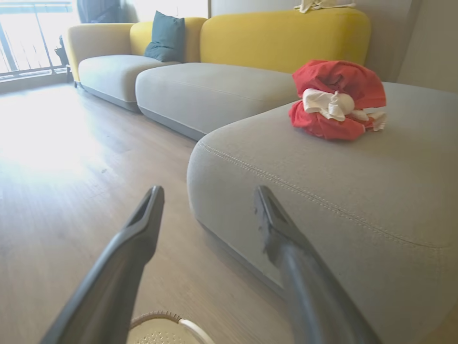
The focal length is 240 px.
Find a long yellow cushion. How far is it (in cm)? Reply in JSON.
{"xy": [262, 39], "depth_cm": 130.6}
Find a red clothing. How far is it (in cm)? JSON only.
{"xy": [330, 77], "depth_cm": 46.2}
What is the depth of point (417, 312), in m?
0.31
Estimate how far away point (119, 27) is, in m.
2.25
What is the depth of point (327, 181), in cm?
38.9
